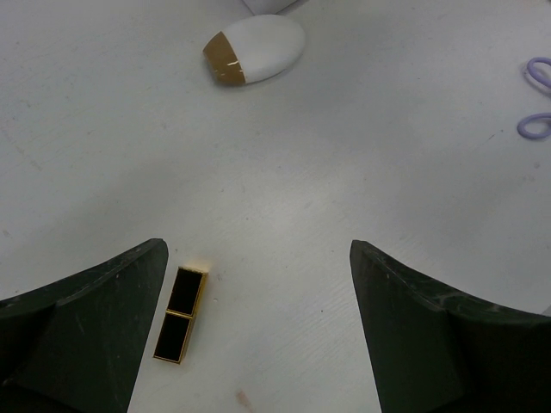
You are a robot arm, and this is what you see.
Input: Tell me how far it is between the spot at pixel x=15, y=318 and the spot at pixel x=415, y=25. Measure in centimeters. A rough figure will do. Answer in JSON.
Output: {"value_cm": 41}
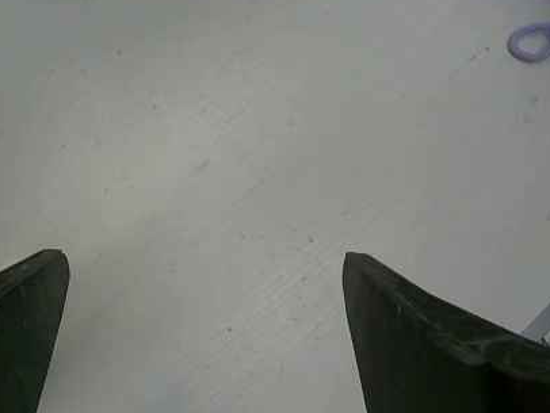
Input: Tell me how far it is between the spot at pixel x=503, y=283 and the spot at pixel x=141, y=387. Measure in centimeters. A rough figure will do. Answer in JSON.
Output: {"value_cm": 23}
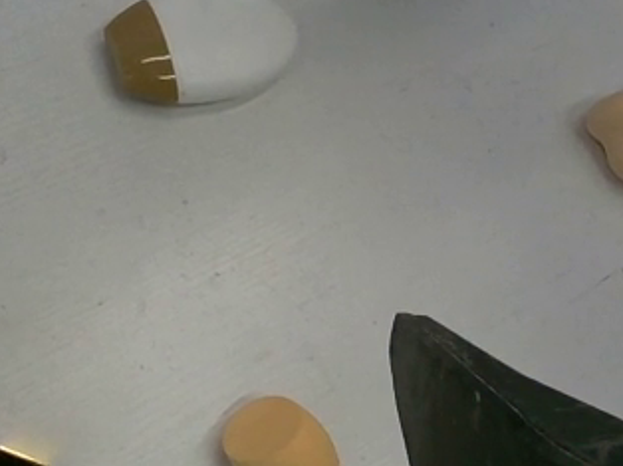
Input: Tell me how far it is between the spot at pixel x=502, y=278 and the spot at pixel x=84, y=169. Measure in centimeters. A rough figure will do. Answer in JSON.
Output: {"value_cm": 22}
